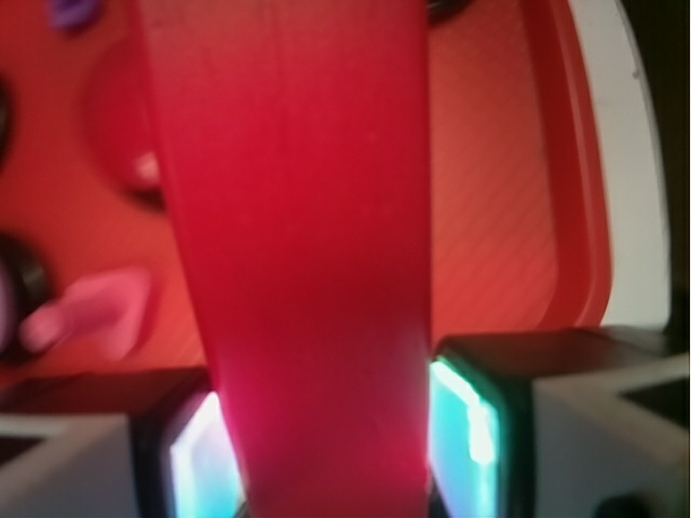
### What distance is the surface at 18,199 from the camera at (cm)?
19.5 cm

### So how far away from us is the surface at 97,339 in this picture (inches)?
7.5 in

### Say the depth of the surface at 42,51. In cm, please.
18.9 cm

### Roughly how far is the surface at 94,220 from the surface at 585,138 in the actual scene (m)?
0.249 m

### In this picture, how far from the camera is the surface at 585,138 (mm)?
151 mm

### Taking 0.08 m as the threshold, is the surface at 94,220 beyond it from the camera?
Yes

